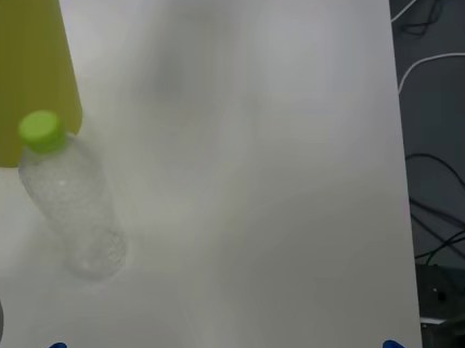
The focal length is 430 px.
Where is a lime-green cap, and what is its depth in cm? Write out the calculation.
Location: (39, 130)
Edge pixels: (34, 111), (48, 152)
Size in pixels = √((48 − 34)² + (152 − 111)²) = 43 px
Actual size ≈ 3.2 cm
Distance from the camera = focal length × actual size / size in pixels = 430 × 3.2 / 43 = 32.0 cm
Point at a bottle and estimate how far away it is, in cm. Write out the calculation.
Location: (69, 185)
Edge pixels: (41, 210), (104, 176)
Size in pixels = √((104 − 41)² + (210 − 176)²) = 72 px
Actual size ≈ 5.7 cm
Distance from the camera = focal length × actual size / size in pixels = 430 × 5.7 / 72 = 34.0 cm
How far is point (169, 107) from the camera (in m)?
0.594
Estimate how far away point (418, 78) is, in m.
1.746
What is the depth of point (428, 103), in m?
1.671
